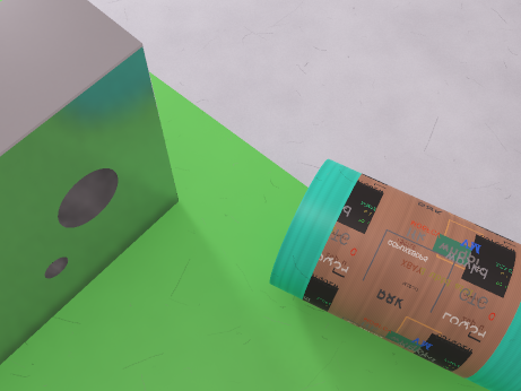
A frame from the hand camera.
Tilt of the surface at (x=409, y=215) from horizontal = 19°
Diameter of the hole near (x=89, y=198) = 27 mm
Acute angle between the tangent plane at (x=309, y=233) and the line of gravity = 61°
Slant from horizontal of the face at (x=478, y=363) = 67°
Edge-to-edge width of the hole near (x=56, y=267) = 11 mm
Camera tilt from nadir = 27°
